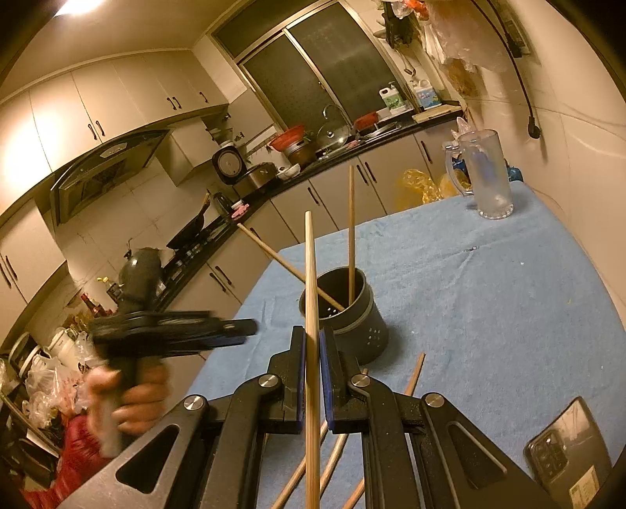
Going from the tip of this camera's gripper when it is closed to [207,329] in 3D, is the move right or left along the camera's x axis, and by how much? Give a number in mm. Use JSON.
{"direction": "left", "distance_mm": 91}

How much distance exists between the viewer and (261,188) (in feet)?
5.358

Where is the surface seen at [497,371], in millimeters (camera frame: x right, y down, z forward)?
(190, 101, 170)

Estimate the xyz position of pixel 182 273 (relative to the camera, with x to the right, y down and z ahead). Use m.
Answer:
(-0.633, 0.013, 1.089)

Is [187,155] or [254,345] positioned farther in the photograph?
[187,155]

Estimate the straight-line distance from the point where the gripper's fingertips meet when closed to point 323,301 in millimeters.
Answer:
159

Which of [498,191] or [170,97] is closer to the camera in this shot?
[498,191]

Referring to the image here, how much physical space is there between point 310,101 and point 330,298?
78.78 inches

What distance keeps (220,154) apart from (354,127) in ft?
3.466

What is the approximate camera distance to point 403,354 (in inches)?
10.20

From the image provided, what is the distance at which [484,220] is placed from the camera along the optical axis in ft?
1.136

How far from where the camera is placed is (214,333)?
7.98 inches

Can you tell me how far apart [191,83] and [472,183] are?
217.0 cm

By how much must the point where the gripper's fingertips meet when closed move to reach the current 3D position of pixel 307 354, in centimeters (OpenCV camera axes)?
(-0.2, 0.3, -2.2)

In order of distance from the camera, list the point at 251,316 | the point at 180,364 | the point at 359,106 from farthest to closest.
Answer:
the point at 359,106
the point at 180,364
the point at 251,316

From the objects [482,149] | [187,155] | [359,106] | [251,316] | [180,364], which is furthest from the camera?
[359,106]

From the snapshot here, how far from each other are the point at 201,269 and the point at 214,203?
98.4cm

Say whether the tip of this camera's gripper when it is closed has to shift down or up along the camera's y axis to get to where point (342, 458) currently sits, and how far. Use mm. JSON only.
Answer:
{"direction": "down", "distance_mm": 157}

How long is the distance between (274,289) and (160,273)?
35.7 centimetres

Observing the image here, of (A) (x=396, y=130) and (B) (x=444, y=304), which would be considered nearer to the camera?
(B) (x=444, y=304)

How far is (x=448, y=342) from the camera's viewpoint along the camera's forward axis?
23.4 centimetres

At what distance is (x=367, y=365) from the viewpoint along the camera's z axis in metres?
0.275

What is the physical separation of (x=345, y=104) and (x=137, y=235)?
1.849 m

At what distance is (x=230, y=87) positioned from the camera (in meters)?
1.630

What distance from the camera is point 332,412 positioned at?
0.066 m

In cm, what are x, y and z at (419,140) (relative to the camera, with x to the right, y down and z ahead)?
(61.8, -72.2, 109.6)

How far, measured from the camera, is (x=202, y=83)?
1.489 meters
